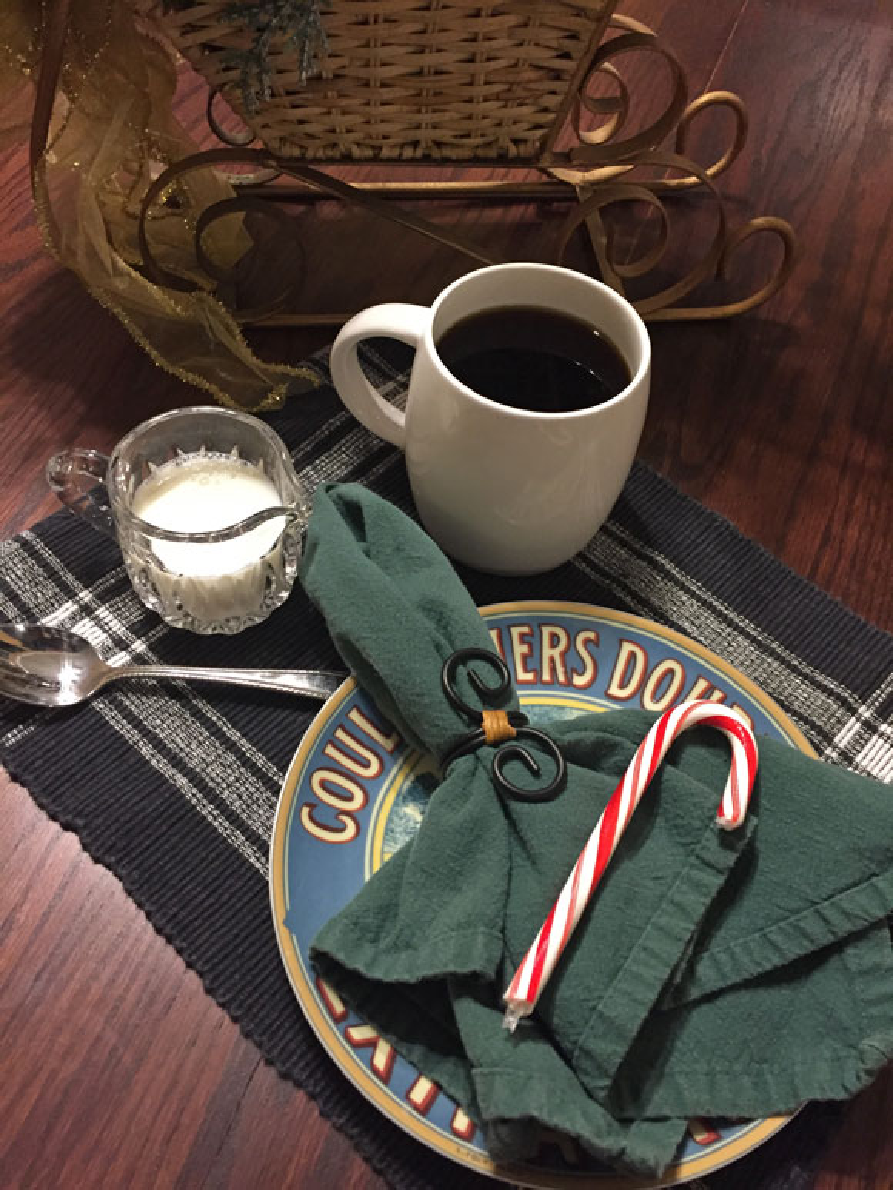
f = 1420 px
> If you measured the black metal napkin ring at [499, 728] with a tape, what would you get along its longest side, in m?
0.064 meters.
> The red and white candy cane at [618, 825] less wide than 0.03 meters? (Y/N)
N.
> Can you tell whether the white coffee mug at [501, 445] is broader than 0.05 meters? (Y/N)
Y.
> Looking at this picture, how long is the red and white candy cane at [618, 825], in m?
0.132 meters.
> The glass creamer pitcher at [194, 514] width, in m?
0.107 meters.
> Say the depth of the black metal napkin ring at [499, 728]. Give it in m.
0.517 meters.
